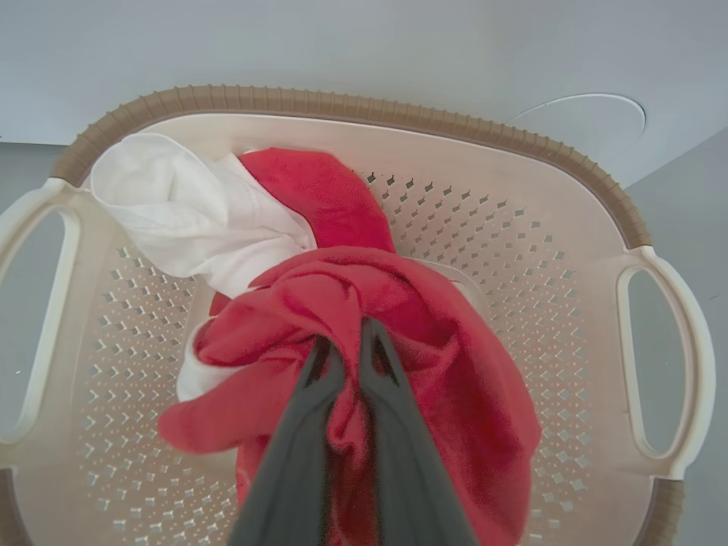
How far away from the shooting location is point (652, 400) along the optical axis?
1.195ft

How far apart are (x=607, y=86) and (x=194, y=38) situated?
27.2cm

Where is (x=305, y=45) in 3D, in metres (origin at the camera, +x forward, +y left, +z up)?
(0.223, 0.034, 0.134)

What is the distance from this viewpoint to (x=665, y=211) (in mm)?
429

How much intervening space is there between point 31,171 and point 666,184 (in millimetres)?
672

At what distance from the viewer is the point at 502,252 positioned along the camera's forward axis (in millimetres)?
255

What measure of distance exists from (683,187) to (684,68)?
0.275 metres

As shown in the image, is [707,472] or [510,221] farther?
[707,472]

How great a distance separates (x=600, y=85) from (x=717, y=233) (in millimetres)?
324

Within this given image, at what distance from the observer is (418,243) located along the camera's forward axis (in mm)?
295

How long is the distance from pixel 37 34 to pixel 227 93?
11.1 centimetres

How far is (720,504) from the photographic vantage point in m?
0.348

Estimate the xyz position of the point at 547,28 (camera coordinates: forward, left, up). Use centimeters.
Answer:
(21.5, -10.6, 14.2)

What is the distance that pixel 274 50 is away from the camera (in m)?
0.225

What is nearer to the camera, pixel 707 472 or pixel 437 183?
pixel 437 183

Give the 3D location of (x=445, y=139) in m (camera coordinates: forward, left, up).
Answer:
(0.225, -0.049, 0.079)

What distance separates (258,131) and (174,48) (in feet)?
0.220

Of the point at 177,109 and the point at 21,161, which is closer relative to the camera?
the point at 177,109

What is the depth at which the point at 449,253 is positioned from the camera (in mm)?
286

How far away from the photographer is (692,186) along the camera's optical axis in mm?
445

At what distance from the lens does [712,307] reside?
40.7 cm
